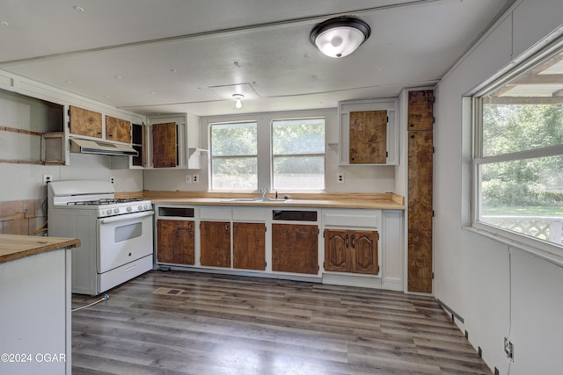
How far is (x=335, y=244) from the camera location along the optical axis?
10.3 ft

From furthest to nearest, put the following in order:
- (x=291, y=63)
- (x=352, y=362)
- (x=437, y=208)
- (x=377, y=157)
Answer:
(x=377, y=157) → (x=437, y=208) → (x=291, y=63) → (x=352, y=362)

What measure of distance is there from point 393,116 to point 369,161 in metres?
0.62

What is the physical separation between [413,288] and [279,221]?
169 centimetres

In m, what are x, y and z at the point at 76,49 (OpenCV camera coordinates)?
(-1.60, -1.08, 2.06)

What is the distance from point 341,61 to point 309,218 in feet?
6.05

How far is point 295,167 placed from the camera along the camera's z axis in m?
3.99

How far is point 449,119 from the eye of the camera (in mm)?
2436

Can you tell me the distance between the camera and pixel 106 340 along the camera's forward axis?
6.79ft

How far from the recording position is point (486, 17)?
5.35ft

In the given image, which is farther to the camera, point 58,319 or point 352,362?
point 352,362

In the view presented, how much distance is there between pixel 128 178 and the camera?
163 inches

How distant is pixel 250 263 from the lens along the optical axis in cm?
339

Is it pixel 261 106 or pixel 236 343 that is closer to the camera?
pixel 236 343

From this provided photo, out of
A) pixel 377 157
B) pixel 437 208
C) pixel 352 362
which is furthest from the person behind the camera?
pixel 377 157

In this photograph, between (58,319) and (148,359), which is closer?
(58,319)

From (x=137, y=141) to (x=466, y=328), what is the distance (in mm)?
4566

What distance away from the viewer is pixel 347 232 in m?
3.11

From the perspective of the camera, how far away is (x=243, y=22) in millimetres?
1699

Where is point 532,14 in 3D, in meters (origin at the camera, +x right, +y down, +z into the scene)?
(1.28, -0.88, 1.35)

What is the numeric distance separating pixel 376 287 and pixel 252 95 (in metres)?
2.71

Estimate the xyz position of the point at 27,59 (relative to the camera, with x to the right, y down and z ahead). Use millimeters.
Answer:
(-2134, -1080, 2217)

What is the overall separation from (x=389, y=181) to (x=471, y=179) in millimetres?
1476
